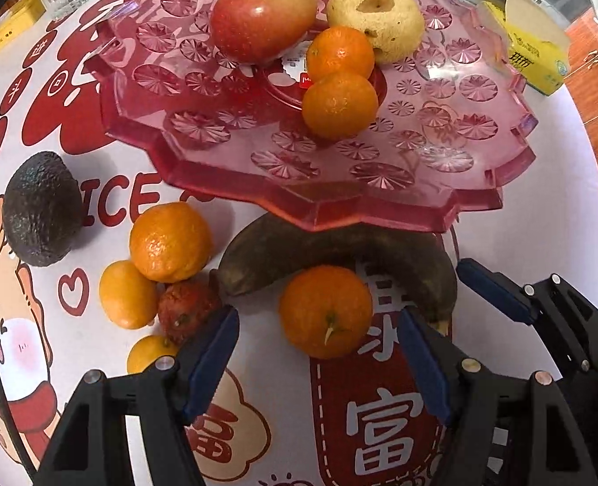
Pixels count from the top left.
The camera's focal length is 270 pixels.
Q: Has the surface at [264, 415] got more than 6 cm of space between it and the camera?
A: Yes
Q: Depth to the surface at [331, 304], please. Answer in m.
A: About 0.111 m from the camera.
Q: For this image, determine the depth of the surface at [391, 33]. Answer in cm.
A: About 12.6 cm from the camera.
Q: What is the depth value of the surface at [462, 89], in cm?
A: Close to 14.4 cm.
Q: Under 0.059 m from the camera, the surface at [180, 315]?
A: No
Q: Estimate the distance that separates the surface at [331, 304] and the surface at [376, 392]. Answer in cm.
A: ~8.0 cm
